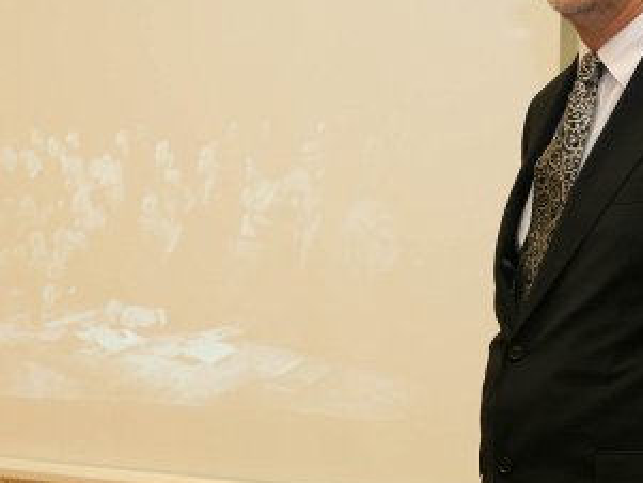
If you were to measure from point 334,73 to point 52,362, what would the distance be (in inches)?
37.3

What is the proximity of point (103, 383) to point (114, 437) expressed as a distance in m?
0.12

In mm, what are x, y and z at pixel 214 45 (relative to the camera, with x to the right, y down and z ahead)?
(-233, -427, 3560)

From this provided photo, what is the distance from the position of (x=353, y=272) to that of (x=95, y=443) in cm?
74

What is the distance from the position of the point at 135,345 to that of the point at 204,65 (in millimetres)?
643

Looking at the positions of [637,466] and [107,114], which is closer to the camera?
[637,466]

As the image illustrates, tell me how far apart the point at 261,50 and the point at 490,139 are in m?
0.57

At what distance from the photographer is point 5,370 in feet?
12.4

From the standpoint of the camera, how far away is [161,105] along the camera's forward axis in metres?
3.62

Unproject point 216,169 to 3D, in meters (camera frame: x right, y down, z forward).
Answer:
(-0.23, -0.16, 3.56)

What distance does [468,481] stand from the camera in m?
3.28

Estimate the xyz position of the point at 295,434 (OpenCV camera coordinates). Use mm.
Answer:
(-55, 417, 3472)

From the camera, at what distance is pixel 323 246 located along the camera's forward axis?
136 inches

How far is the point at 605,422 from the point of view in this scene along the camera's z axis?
1901 millimetres

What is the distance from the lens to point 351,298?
3.42m

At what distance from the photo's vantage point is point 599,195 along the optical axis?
6.38 feet

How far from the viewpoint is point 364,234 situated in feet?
11.2

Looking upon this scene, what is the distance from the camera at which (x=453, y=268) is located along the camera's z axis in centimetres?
331

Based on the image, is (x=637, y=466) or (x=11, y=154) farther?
(x=11, y=154)

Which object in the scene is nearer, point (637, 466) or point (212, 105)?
point (637, 466)

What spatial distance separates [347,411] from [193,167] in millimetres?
643
